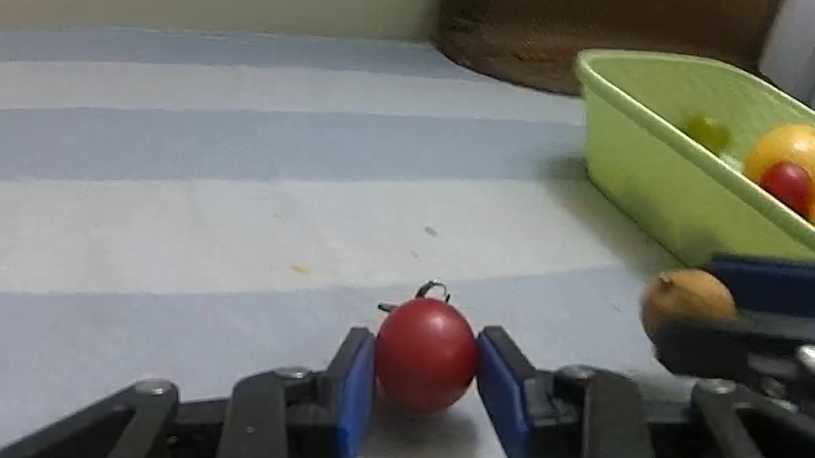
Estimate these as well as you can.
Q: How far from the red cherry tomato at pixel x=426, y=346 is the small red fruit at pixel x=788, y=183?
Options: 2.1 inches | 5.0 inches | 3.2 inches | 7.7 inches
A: 7.7 inches
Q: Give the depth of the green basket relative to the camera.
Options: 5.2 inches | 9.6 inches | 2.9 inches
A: 9.6 inches
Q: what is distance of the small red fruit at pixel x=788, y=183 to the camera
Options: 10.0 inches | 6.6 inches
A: 10.0 inches
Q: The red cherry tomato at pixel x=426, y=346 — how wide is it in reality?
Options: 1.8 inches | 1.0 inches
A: 1.0 inches
